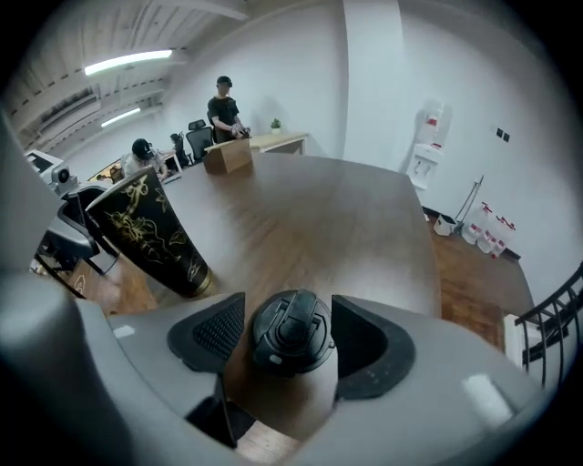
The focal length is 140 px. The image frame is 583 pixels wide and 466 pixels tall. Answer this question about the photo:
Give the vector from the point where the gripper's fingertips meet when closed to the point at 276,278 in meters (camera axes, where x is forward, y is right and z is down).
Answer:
(0.084, -0.014, 0.019)

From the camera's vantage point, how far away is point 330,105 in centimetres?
125.0

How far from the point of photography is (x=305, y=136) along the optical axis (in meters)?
1.628

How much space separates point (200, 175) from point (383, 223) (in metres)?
0.756

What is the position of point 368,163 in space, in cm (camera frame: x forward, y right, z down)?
(132.7, 86.7, -73.8)

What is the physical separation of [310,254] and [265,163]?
1.798 ft

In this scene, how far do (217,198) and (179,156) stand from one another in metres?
3.572

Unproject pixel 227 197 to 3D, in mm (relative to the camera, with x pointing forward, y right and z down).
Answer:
(379, -189, -93)

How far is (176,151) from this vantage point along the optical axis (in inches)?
92.65

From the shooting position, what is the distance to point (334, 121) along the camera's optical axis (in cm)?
136.1

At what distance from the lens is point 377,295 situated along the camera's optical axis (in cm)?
15.9

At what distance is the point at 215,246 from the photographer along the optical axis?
0.796 feet

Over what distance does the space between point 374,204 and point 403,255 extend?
162 millimetres

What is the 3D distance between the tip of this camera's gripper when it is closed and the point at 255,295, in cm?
8.6

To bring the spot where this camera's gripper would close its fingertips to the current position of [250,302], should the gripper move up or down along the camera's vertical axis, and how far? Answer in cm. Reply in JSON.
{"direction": "down", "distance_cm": 4.4}

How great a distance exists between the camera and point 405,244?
8.58 inches

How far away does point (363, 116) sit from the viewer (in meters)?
1.036

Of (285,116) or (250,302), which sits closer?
(250,302)

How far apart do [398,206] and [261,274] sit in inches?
14.66

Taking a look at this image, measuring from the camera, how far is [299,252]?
0.224m

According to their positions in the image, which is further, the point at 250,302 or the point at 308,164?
the point at 308,164

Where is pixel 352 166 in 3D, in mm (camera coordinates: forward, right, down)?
(536, 270, -275)

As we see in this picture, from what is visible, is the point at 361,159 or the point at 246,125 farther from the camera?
the point at 246,125

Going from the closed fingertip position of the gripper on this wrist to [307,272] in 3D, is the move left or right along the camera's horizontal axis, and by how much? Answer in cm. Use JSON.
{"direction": "right", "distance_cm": 3.1}

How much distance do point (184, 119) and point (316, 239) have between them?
4465 millimetres

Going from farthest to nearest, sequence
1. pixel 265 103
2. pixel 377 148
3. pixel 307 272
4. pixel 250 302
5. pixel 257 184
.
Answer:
pixel 265 103
pixel 377 148
pixel 257 184
pixel 307 272
pixel 250 302

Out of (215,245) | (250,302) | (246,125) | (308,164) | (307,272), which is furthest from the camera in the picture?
(246,125)
